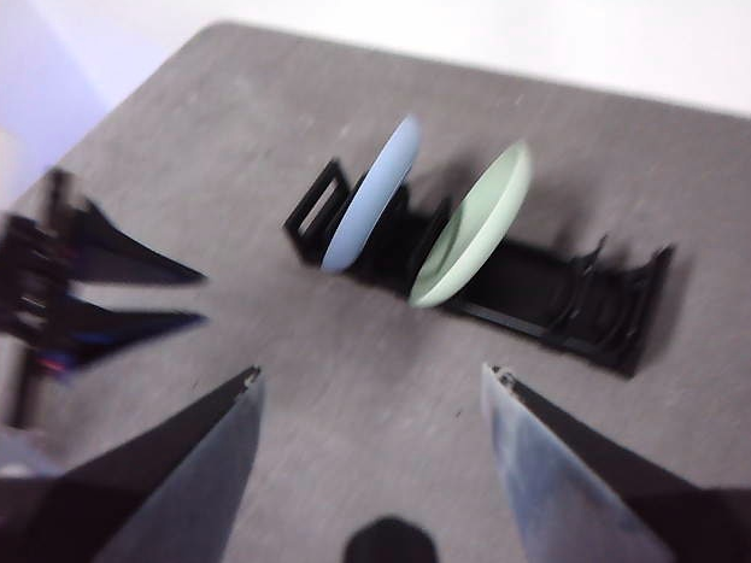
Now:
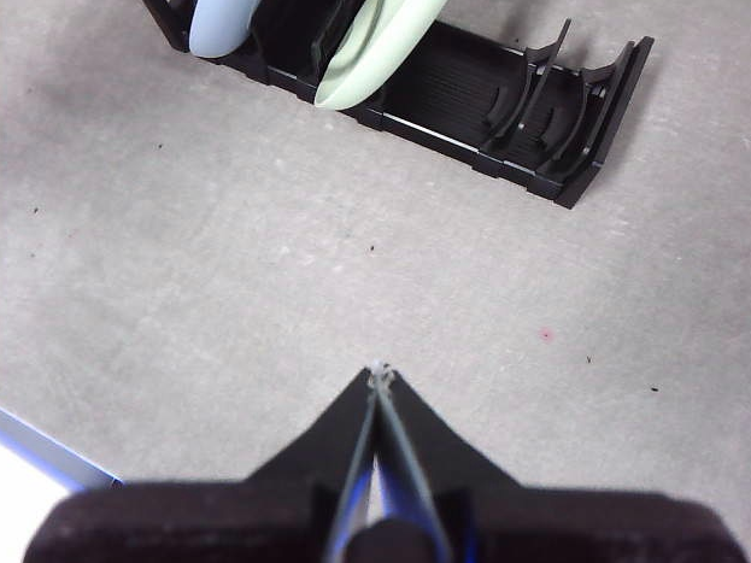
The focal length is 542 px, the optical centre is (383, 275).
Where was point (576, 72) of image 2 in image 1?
[617, 272]
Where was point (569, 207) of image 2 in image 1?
[629, 378]
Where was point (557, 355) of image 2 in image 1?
hidden
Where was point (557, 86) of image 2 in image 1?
[604, 281]
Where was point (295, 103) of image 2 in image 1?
[393, 300]
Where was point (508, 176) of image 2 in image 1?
[572, 351]
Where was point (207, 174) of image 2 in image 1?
[326, 355]
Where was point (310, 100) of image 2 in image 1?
[405, 299]
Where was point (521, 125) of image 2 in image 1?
[575, 312]
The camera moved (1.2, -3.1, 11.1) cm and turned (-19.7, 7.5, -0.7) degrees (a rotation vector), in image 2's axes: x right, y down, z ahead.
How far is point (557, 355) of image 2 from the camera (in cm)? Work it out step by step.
In image 1: hidden, so can't triangulate
Depth by eye: about 43.6 cm
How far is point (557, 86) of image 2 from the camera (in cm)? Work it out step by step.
In image 1: (604, 281)
Lens distortion: small
Corrected for the turn = (604, 281) rotated by (19.7, -7.5, 0.7) degrees = (535, 94)
Parallax in x = 535 - 557 = -22 px
Pixels from centre = 535 - 383 = 152 px
Depth = (focal length * move right - pixels from centre * move ahead) / parallax = (542 * 1.2 - 152 * 11.1) / (-22) = (650.4 - 1687.2) / (-22) = -1036.8 / (-22) = 47.1 cm
